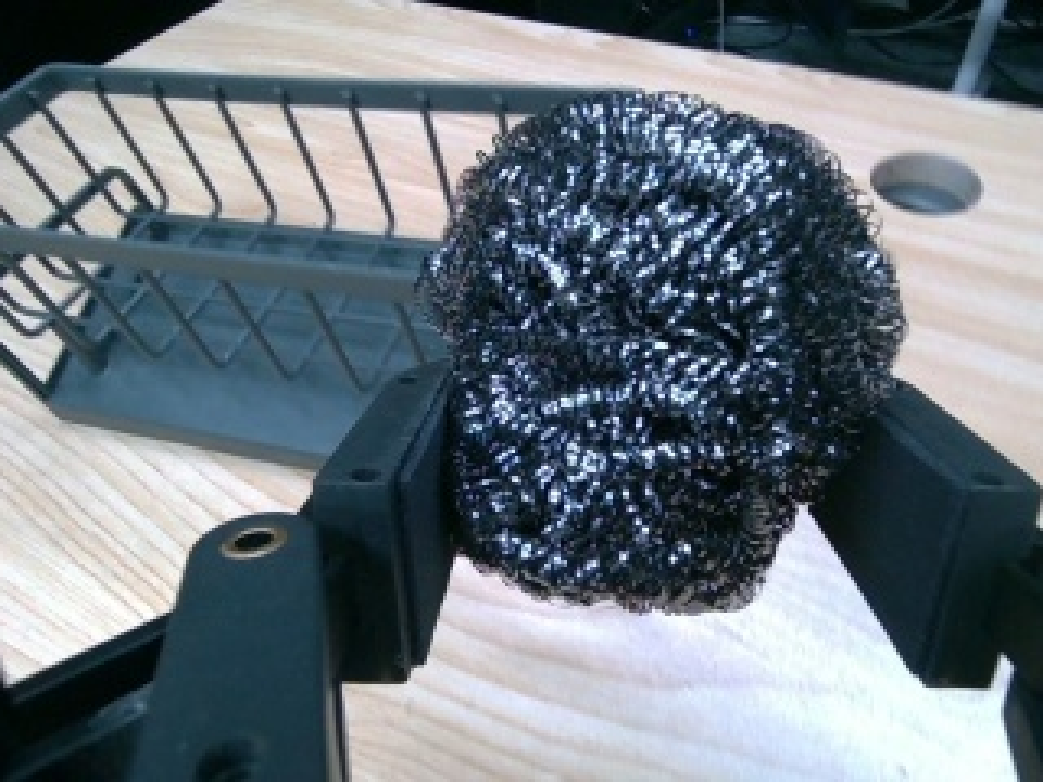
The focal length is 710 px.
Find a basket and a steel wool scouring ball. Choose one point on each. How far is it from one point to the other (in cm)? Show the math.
Basket: pixel (180, 219), depth: about 29.4 cm
Steel wool scouring ball: pixel (660, 288), depth: about 7.2 cm
Gap across the image: about 18.7 cm
Depth gap = 29.4 - 7.2 = 22.2 cm
Straight-line distance = sqrt(gap across the image^2 + depth gap^2) = sqrt(18.7^2 + 22.2^2) = 29.0 cm
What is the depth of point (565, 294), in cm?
7.4
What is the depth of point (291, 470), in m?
0.26
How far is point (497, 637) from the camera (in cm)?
21.5
